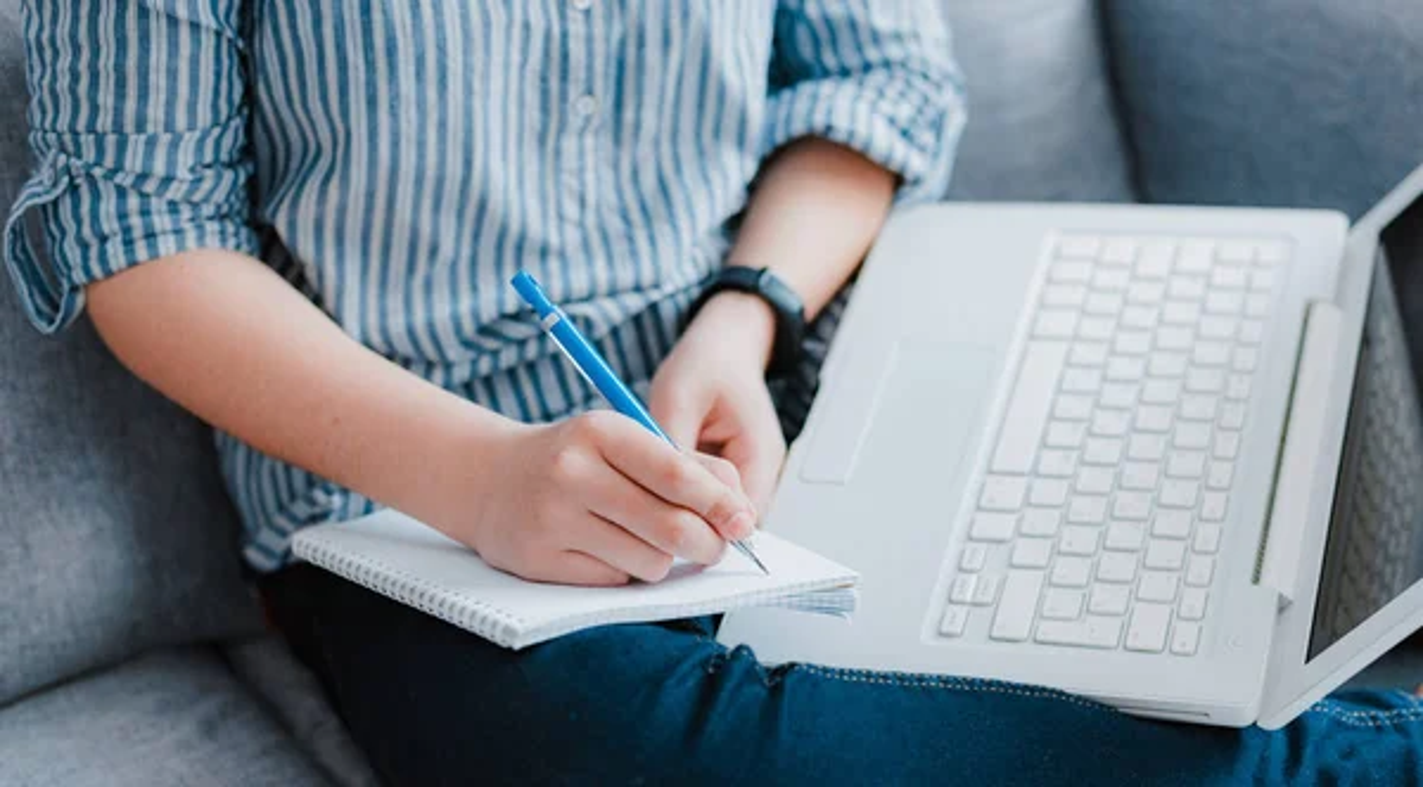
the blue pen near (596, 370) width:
10 millimetres
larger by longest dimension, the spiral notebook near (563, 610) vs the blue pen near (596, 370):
The spiral notebook
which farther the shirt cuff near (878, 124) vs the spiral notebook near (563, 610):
The shirt cuff
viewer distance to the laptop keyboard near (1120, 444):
1074 millimetres
